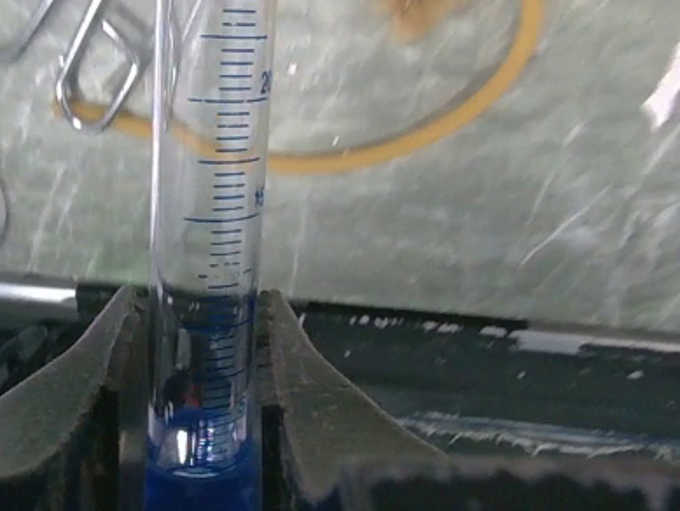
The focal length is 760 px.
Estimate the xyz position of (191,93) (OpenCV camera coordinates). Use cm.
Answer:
(-2.4, -2.6, 11.7)

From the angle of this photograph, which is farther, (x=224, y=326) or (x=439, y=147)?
(x=439, y=147)

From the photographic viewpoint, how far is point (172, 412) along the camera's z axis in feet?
0.45

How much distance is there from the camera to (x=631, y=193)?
0.34 m

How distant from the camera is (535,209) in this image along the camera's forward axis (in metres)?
0.34

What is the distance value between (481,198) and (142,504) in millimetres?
244

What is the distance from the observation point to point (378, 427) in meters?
0.08

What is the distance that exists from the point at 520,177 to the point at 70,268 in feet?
0.71

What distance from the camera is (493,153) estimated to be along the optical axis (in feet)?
1.08

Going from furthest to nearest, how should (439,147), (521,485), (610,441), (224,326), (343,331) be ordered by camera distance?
(610,441) > (343,331) > (439,147) > (224,326) > (521,485)

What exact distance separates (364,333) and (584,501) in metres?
0.35

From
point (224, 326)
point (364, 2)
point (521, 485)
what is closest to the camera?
point (521, 485)

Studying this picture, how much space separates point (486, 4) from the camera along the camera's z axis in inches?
11.57

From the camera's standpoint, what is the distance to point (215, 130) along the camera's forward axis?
11.9 centimetres

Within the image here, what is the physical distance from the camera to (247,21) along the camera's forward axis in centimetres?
11.5

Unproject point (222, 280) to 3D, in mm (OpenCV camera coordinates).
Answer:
(-20, 4, 129)

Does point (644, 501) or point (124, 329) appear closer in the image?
point (644, 501)

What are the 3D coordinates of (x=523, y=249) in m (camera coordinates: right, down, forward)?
(0.082, -0.003, 0.357)

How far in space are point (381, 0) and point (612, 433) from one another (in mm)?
257

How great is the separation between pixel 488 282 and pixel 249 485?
0.24 meters

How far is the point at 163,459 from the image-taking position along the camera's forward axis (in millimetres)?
139

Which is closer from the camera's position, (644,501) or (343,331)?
(644,501)

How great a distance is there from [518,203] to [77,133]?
7.80 inches
